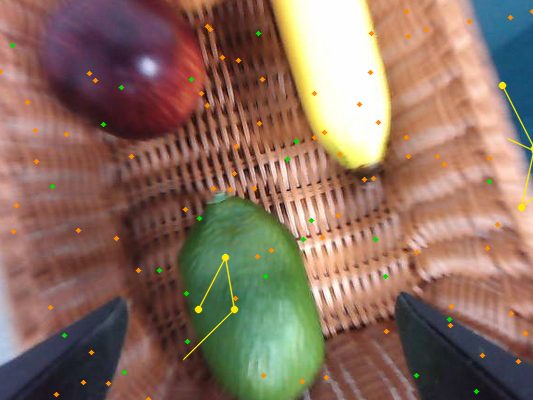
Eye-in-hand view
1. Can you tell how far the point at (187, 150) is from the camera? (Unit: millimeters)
about 217 millimetres
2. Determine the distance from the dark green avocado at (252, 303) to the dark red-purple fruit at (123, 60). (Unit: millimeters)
about 103 millimetres
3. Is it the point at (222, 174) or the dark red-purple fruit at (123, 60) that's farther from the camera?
the point at (222, 174)
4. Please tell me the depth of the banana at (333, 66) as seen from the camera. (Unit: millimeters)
about 185 millimetres
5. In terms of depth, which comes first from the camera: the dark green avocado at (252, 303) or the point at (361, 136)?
the dark green avocado at (252, 303)
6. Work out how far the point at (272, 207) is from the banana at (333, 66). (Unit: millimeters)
about 75 millimetres
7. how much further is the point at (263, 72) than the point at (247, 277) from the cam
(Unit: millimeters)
about 66 millimetres
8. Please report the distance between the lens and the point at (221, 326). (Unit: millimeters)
about 158 millimetres
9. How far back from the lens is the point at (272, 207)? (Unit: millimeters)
about 218 millimetres
